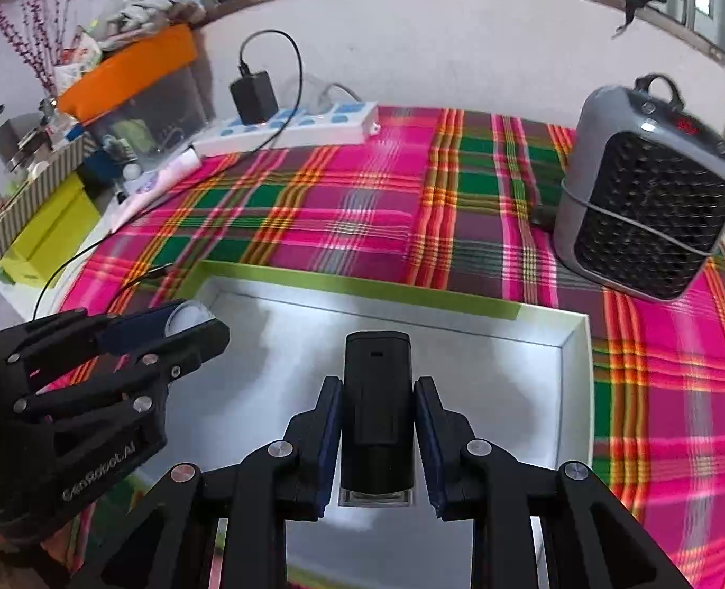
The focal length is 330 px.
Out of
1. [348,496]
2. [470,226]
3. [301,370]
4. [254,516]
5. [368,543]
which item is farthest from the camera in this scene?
[470,226]

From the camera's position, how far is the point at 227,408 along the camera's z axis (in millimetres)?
172

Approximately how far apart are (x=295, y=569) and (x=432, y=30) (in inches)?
21.79

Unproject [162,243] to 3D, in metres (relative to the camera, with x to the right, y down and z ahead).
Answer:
(-0.204, -0.053, 0.284)

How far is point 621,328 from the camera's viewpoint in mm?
161

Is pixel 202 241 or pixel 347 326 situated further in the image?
pixel 202 241

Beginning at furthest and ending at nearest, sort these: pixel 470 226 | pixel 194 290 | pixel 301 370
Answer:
pixel 470 226 → pixel 194 290 → pixel 301 370

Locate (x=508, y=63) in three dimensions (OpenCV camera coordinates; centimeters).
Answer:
(19.5, -32.0, 32.9)

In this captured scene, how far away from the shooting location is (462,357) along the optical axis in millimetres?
170

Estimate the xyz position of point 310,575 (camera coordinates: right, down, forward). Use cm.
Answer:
(-2.7, 13.5, 11.2)

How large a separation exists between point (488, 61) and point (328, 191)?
1.018ft

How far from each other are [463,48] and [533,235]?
1.035 ft

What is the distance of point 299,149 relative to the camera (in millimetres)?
344

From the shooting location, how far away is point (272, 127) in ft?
1.134

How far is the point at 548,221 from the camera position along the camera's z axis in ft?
0.716

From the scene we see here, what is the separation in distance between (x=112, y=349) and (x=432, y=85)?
0.482 meters

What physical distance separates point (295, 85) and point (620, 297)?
529 millimetres

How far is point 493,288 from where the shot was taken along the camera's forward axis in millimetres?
196

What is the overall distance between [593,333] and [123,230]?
0.479 meters

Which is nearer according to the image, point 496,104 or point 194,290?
point 194,290

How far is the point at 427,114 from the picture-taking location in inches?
14.40

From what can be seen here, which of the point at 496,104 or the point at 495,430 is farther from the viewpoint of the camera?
the point at 496,104

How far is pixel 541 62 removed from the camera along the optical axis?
1.011 feet
